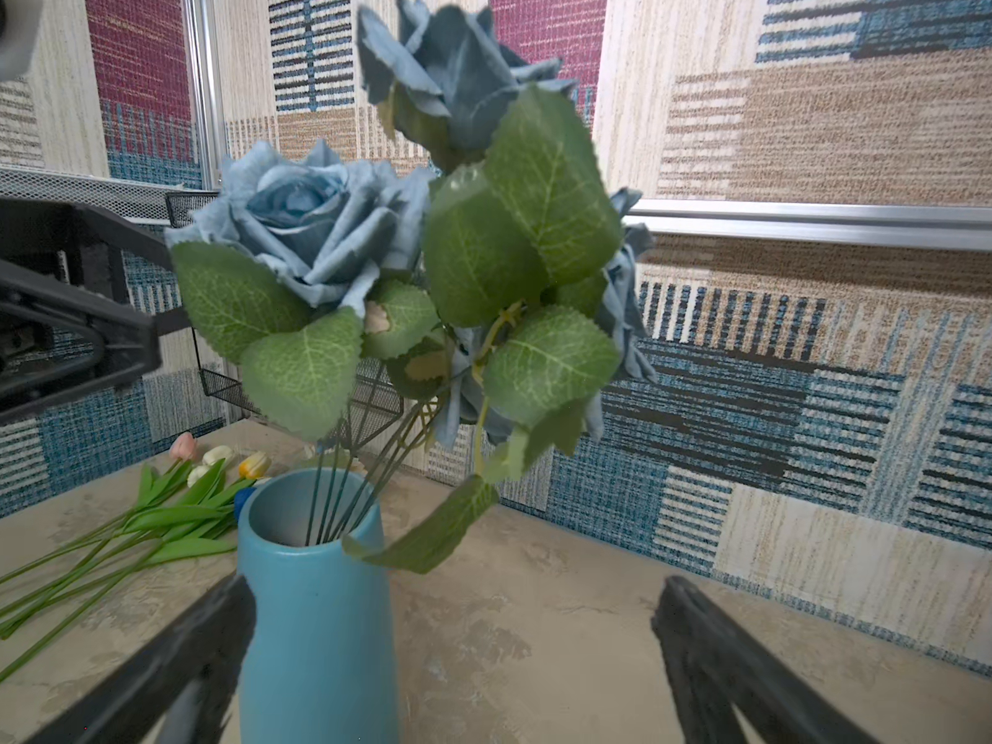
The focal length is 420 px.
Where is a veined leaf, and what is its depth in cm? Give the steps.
Pixel: (239, 305)
Endpoints: (174, 246), (269, 335)
Apparent size = sqrt((269 - 174)^2 + (335 - 246)^2) = 130 px
Physical size: about 3.9 cm
Depth = focal length * physical size / apparent size = 420 * 3.9 / 130 = 12.6 cm
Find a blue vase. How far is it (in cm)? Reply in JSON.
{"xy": [318, 690], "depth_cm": 20.8}
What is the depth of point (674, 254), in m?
0.465
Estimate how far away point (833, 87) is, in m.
0.372
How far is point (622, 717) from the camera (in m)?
0.343
